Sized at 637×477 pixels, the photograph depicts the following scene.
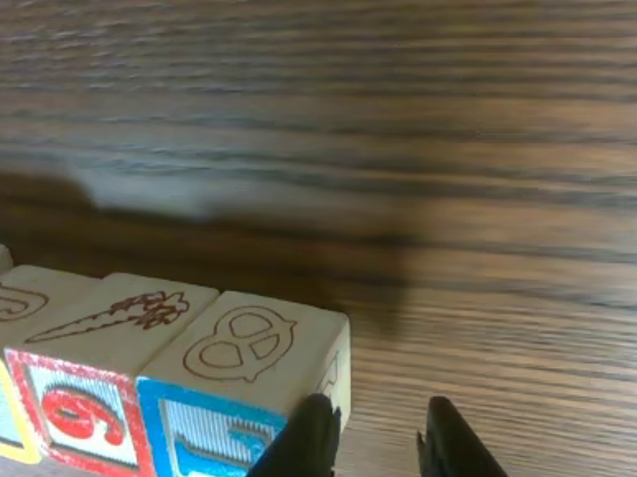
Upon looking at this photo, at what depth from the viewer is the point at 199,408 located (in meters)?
0.098

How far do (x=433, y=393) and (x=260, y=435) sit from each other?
40 mm

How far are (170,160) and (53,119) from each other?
0.030m

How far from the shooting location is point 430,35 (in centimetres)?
8.5

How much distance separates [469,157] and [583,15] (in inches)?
1.10

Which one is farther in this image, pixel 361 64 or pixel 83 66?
pixel 83 66

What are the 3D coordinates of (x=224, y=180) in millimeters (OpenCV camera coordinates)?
(-19, -12, 112)

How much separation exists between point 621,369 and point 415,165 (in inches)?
2.17

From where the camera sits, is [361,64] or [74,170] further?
[74,170]

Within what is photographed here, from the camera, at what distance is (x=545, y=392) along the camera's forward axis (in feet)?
0.342

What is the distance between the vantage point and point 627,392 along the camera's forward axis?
97 mm

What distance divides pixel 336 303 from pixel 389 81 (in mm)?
48

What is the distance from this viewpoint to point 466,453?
0.069 meters

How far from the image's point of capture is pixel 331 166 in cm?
10.1

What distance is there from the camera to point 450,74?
8.6cm

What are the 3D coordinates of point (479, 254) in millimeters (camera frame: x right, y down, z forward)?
(30, 3, 97)

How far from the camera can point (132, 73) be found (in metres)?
0.110

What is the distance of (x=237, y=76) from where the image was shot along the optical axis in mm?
101

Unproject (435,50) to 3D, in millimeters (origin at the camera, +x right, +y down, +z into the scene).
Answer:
(19, -31, 86)

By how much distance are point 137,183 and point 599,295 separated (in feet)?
0.319

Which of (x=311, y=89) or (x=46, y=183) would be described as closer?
(x=311, y=89)
